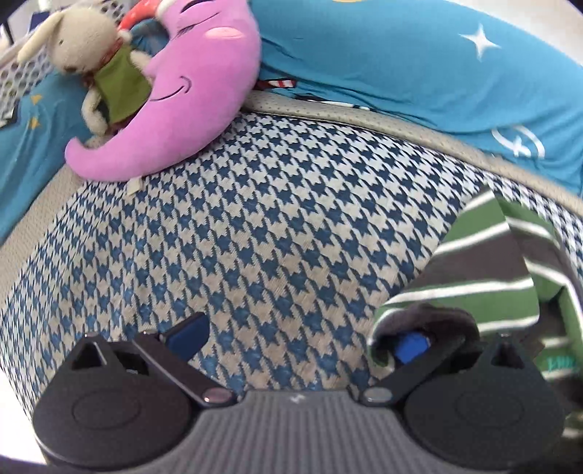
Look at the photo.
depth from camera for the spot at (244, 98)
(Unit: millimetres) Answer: 268
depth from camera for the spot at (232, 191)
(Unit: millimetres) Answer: 254
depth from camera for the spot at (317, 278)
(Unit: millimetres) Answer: 203
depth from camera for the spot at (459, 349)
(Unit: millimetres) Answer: 81
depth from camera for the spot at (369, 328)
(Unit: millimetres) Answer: 175
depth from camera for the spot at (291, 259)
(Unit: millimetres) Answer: 213
